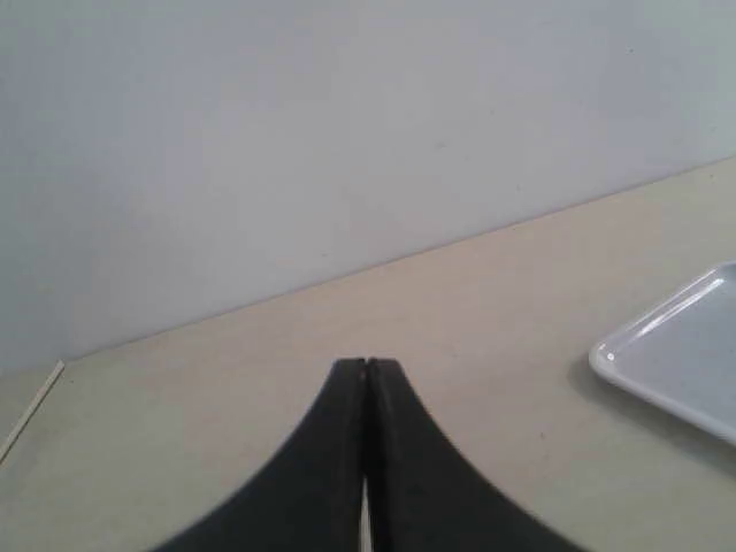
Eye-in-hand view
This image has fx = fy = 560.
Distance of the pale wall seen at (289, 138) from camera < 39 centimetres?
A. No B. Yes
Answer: A
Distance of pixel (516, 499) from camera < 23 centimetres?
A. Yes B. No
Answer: B
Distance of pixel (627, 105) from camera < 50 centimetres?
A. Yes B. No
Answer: B
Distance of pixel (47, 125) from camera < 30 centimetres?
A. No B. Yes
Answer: A
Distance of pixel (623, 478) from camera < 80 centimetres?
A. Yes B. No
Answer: A
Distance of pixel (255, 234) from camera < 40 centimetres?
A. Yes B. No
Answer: B
